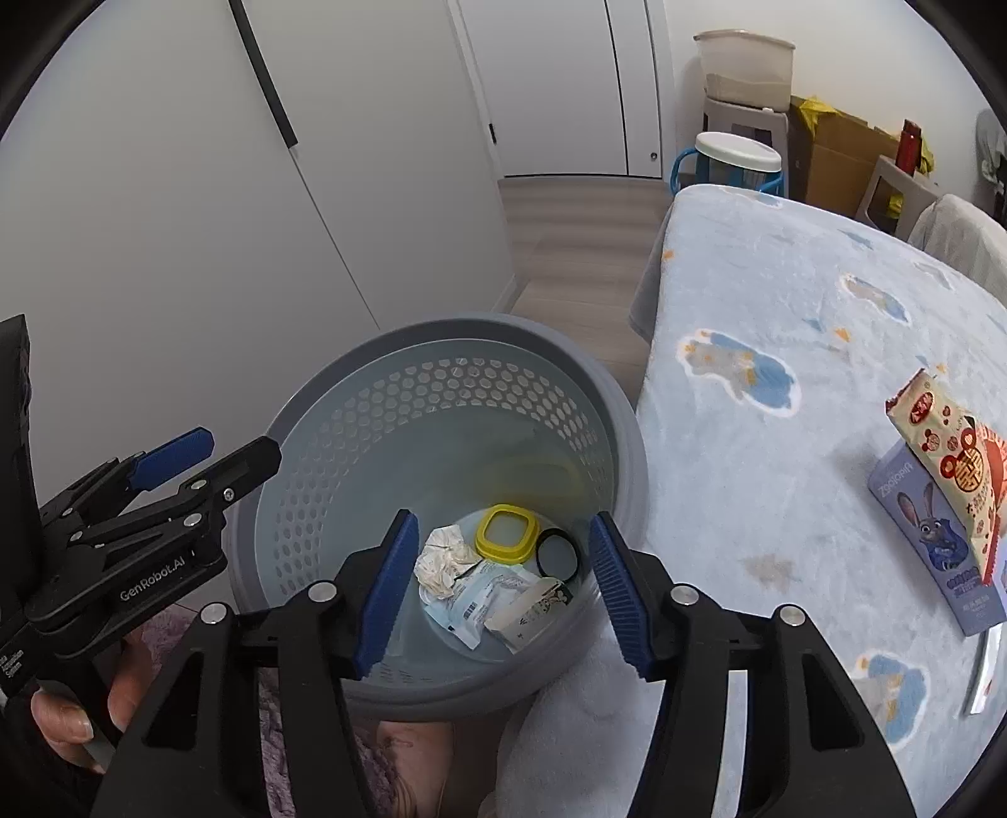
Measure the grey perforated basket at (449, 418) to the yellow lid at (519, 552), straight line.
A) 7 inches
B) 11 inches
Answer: A)
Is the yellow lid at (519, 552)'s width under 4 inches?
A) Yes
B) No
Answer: A)
